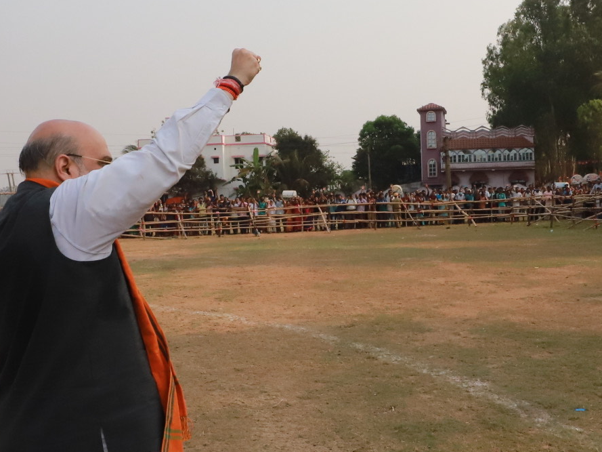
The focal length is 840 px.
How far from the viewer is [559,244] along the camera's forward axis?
19405 mm

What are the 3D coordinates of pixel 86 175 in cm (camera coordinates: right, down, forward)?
(-54, -13, 221)

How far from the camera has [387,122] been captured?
7874 cm

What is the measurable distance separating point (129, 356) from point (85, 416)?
0.20 m

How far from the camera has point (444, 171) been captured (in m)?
59.6

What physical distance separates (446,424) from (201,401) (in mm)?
1922

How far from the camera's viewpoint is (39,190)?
2359mm

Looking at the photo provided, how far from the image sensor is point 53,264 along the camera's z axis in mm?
2248

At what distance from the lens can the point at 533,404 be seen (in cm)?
572

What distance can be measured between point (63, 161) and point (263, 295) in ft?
32.6

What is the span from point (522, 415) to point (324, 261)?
12267mm

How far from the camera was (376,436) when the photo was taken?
528 centimetres

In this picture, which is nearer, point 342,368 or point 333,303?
point 342,368

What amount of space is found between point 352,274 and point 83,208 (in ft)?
41.2

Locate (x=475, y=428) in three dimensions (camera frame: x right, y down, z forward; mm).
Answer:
(1118, 1292, 5290)

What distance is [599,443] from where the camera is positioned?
481 cm

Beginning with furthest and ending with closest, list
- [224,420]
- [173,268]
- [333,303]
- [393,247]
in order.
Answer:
[393,247], [173,268], [333,303], [224,420]

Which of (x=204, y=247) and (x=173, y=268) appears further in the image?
(x=204, y=247)

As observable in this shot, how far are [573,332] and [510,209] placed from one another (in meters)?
24.4

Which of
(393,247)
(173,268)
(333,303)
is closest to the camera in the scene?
(333,303)

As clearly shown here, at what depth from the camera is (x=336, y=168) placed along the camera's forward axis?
7291 cm

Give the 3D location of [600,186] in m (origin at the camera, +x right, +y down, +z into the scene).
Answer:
(10.29, -1.34, 27.97)
